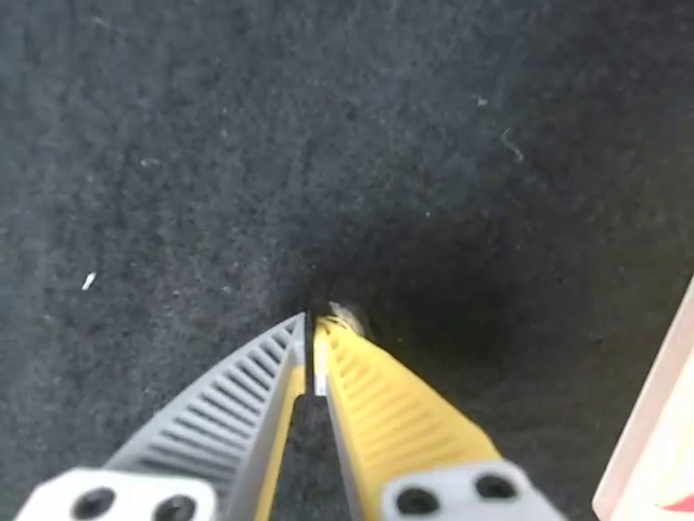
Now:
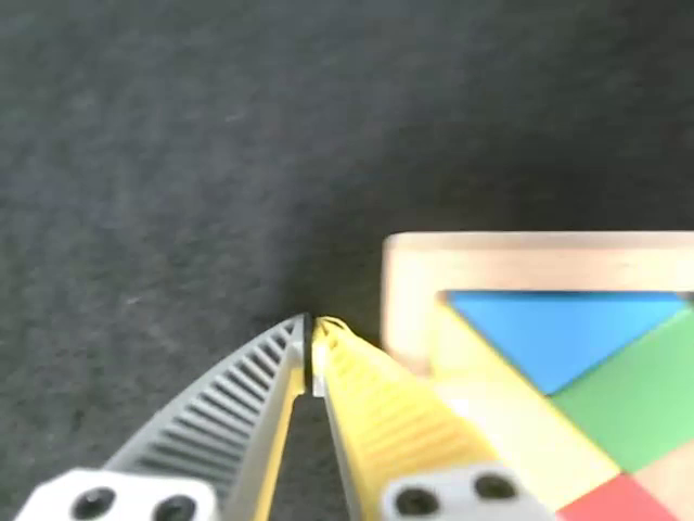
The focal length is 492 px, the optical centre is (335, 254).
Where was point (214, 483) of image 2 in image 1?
on the gripper
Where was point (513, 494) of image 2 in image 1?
on the gripper
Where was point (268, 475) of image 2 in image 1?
on the gripper
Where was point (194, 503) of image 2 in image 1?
on the gripper
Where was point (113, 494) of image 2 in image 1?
on the gripper
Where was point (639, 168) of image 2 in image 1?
out of view
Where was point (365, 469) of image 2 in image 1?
on the gripper
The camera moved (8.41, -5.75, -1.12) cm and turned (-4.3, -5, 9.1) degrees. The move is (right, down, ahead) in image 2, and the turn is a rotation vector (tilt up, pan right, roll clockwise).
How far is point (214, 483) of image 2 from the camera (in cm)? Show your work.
In image 1: it moves with the camera, so can't triangulate
Depth ~ 7.5 cm
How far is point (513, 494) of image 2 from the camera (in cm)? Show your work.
In image 1: it moves with the camera, so can't triangulate
Depth ~ 7.3 cm
